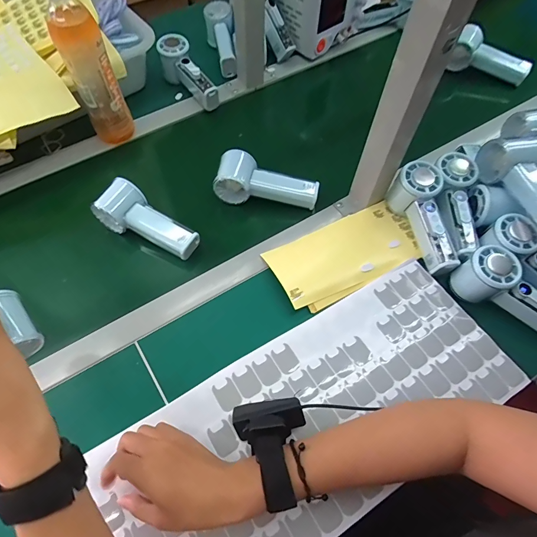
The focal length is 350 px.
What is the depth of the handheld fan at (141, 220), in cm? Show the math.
Endpoints: (103, 193), (188, 258)
Real size ≈ 15.3 cm
Apparent size = √((188 − 103)² + (258 − 193)²) = 107 px
Depth = focal length × real size / apparent size = 350 × 15.3 / 107 = 50.0 cm
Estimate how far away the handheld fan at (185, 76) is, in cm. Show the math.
Endpoints: (162, 35), (209, 112)
Real size ≈ 16.2 cm
Apparent size = √((209 − 162)² + (112 − 35)²) = 90 px
Depth = focal length × real size / apparent size = 350 × 16.2 / 90 = 63.0 cm
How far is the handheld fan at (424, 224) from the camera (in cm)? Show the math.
Endpoints: (411, 161), (435, 275)
Real size ≈ 16.1 cm
Apparent size = √((435 − 411)² + (275 − 161)²) = 116 px
Depth = focal length × real size / apparent size = 350 × 16.1 / 116 = 48.6 cm
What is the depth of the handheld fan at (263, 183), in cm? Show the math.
Endpoints: (217, 171), (315, 203)
Real size ≈ 15.1 cm
Apparent size = √((315 − 217)² + (203 − 171)²) = 103 px
Depth = focal length × real size / apparent size = 350 × 15.1 / 103 = 51.3 cm
